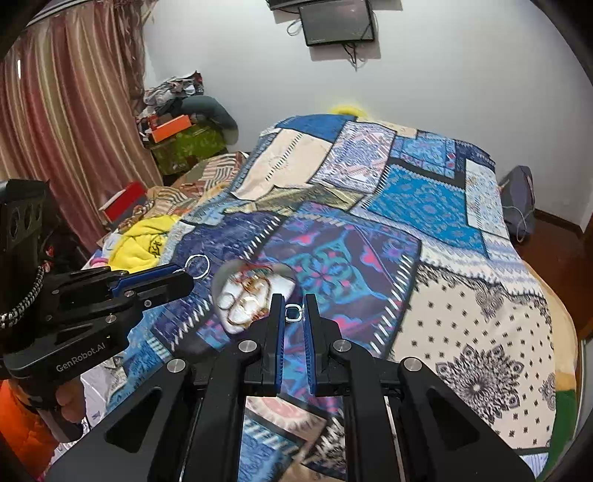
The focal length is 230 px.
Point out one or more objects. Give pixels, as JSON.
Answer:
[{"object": "wall screen", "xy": [336, 21]}]

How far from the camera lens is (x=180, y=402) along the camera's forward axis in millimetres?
53

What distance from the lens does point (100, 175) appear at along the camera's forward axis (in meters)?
1.27

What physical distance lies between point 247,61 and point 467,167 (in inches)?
58.36

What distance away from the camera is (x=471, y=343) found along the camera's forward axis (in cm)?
17.3

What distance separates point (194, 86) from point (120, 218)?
1107mm

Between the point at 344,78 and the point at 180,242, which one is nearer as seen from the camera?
the point at 180,242

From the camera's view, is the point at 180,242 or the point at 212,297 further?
the point at 180,242

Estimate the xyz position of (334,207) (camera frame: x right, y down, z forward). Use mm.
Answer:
(74, -62, 368)

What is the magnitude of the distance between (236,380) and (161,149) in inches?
72.40

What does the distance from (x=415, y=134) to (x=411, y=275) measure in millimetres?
581

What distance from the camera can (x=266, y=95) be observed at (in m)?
1.33

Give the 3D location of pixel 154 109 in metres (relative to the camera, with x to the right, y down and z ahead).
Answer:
(-1.064, -1.071, 1.344)

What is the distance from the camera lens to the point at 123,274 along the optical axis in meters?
0.14

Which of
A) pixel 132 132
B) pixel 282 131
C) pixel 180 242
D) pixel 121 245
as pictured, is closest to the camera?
pixel 180 242

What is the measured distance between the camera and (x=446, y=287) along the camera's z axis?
215mm

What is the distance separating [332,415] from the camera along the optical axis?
0.16 meters

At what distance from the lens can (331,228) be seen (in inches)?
12.46
